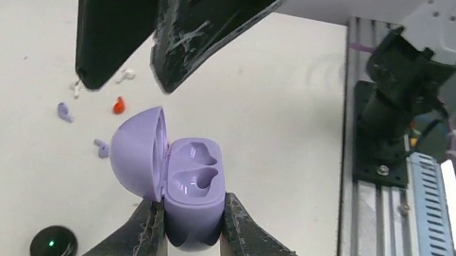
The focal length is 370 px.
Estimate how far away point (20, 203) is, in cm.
43.5
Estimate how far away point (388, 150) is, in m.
0.499
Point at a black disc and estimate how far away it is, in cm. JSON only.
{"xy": [56, 242], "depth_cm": 38.6}
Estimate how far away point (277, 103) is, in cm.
56.2
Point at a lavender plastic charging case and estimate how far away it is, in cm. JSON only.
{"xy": [181, 172], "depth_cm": 12.7}
